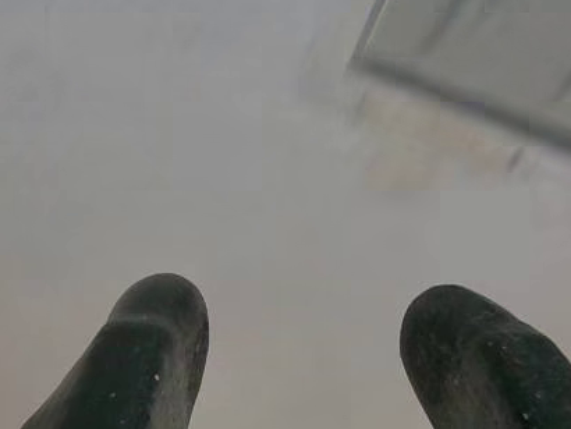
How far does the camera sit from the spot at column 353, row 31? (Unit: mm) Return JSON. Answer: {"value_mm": 221}
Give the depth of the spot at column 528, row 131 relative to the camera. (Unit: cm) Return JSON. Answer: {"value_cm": 25.6}
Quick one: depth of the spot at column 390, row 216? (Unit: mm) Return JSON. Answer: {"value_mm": 271}
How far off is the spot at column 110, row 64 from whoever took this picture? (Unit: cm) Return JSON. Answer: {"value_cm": 21.5}
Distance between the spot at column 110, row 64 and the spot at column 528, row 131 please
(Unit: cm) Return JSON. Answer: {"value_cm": 17.9}
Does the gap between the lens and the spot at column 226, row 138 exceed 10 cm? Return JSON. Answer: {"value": true}
